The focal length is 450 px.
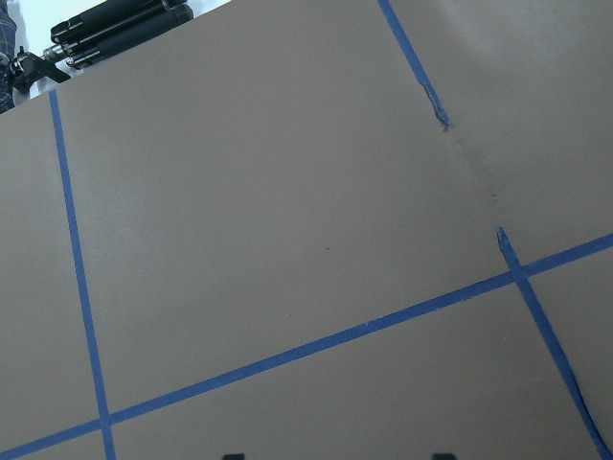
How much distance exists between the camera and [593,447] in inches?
13.05

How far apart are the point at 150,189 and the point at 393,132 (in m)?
0.262

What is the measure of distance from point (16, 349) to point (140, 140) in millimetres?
262

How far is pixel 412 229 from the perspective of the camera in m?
0.404

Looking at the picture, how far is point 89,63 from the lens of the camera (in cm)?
64.6

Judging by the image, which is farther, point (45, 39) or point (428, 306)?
point (45, 39)

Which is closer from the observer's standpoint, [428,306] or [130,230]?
[428,306]

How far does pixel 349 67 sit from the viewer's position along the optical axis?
1.508 feet

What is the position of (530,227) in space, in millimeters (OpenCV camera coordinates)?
(190, -4, 380)

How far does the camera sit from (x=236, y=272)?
1.429 feet

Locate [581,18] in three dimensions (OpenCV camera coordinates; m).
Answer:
(0.256, -0.199, 0.412)

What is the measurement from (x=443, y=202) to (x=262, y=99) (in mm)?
219

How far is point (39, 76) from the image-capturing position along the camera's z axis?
643mm

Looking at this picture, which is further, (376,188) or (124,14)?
(124,14)

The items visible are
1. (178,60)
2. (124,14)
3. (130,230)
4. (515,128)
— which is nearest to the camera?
(515,128)

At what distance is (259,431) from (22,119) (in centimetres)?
47.4

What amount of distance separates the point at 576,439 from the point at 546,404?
3.0cm

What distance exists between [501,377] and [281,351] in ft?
0.612

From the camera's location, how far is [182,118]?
495 millimetres

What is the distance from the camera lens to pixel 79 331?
0.463 metres

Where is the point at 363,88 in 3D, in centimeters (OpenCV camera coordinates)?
(5.7, -14.5, 45.0)

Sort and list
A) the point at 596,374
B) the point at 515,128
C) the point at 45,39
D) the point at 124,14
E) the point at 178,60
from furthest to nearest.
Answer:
1. the point at 45,39
2. the point at 124,14
3. the point at 178,60
4. the point at 515,128
5. the point at 596,374

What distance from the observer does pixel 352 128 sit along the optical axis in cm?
44.2
